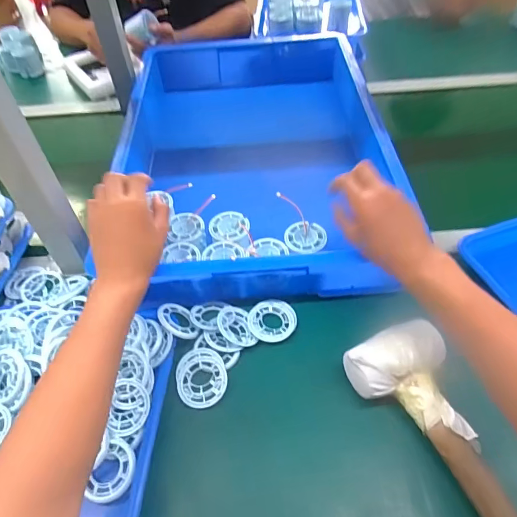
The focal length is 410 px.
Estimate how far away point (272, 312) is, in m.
0.518
